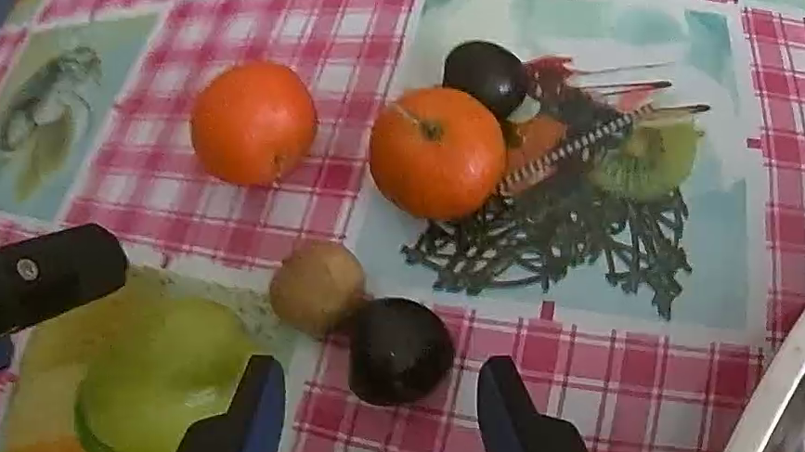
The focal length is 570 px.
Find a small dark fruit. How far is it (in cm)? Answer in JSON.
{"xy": [478, 67], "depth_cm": 16.3}
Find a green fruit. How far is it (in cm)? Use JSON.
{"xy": [163, 377], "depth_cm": 13.1}
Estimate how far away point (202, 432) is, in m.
0.09
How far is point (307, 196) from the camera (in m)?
0.18
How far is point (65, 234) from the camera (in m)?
0.13
